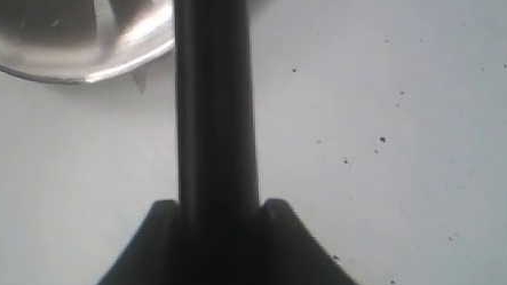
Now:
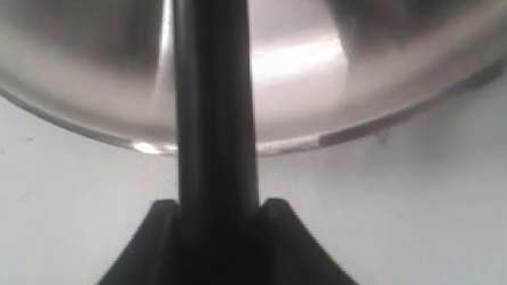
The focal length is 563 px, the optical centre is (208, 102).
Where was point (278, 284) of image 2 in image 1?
on the gripper
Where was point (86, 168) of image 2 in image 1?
out of view
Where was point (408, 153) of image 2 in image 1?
[150, 96]
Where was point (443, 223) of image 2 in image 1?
[162, 139]
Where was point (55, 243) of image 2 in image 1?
out of view
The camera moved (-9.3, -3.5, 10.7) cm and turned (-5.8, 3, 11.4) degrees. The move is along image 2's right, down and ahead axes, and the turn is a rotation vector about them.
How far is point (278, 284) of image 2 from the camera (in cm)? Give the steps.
Same point in image 1: it moves with the camera, so can't triangulate
Depth ≈ 8.4 cm
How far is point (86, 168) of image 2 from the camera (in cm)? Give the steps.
Same point in image 1: out of view, so can't triangulate
Depth ≈ 18.8 cm
